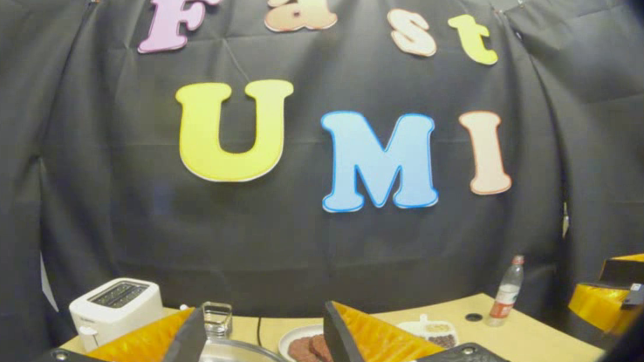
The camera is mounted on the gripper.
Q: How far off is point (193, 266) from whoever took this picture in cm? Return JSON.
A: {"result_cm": 72.7}
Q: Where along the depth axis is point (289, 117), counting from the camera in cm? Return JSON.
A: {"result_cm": 79.3}
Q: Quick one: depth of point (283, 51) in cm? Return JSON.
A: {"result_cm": 80.4}
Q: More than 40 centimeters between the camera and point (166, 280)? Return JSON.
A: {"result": true}
